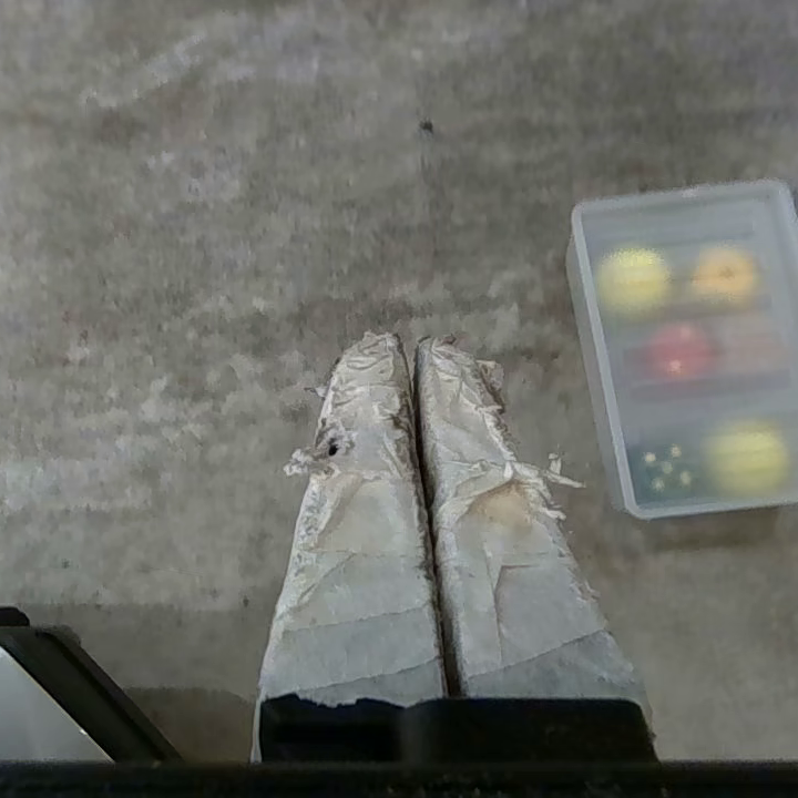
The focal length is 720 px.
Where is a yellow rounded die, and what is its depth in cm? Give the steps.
Pixel: (633, 273)
Opposite edges: (596, 286), (670, 277)
Size in the image = sqrt((670 - 596)^2 + (286 - 277)^2) = 75 px
True size ≈ 6.5 cm
Depth = focal length * true size / size in the image = 720 * 6.5 / 75 = 62.4 cm
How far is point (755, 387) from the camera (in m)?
0.596
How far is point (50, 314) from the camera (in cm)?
71.6
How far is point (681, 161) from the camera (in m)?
0.711
